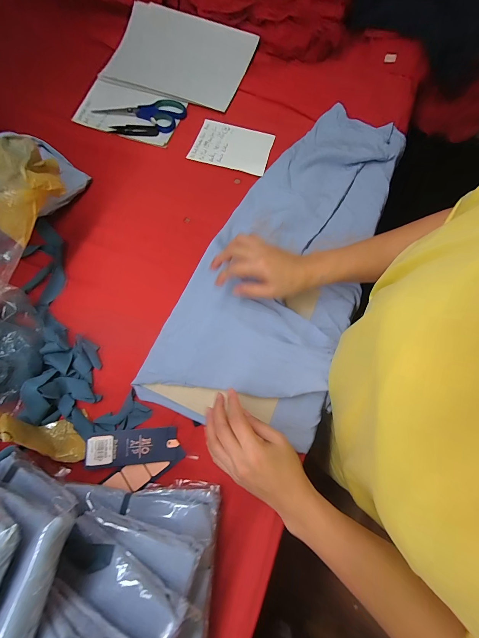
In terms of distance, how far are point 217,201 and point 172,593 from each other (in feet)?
1.728

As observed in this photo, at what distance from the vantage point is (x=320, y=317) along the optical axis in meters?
0.409

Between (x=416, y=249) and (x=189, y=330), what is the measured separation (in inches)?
11.77

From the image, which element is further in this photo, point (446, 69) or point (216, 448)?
point (446, 69)

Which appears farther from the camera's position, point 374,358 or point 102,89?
point 102,89

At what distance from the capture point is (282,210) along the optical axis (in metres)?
0.452

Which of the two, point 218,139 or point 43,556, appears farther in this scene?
point 218,139

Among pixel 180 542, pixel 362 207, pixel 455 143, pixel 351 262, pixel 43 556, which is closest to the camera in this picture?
pixel 43 556

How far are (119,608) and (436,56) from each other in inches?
39.79

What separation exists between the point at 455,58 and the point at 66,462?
3.335 ft

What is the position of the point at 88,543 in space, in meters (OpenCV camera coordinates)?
(-0.145, 0.215, 0.248)

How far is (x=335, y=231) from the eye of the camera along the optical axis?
0.449 m

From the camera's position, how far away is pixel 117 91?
52.8 centimetres

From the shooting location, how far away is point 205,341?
0.388 meters

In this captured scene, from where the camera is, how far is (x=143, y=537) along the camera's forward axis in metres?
0.267

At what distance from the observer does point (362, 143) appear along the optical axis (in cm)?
47.7

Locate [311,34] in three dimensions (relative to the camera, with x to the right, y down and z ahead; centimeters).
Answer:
(14.2, -56.4, 51.3)

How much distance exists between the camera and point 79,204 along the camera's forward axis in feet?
1.530

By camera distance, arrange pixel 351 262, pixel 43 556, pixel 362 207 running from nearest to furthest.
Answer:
pixel 43 556, pixel 351 262, pixel 362 207

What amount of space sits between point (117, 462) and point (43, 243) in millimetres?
376

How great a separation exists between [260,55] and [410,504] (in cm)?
80.5

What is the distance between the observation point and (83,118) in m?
0.523

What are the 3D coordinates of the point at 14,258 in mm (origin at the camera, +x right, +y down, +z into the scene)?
(-303, -81, 348)
